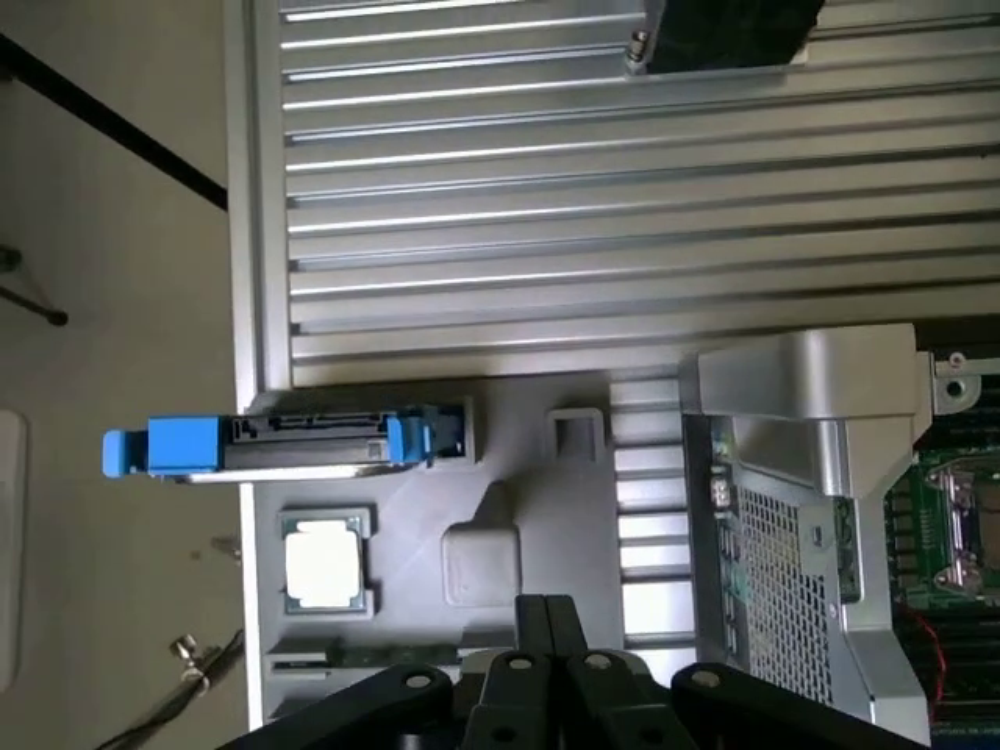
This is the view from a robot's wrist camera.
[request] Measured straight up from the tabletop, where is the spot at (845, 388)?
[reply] It's 0.168 meters up.
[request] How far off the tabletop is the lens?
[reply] It's 0.368 meters up.
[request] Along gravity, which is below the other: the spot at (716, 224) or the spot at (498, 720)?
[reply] The spot at (716, 224) is lower.
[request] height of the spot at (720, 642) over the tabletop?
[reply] Its height is 0.017 meters.
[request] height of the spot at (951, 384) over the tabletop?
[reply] It's 0.164 meters up.
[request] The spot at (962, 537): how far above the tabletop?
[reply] It's 0.016 meters up.
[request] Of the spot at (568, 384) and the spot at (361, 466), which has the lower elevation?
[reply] The spot at (568, 384) is lower.
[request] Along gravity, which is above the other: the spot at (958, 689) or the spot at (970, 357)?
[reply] It's the spot at (970, 357).
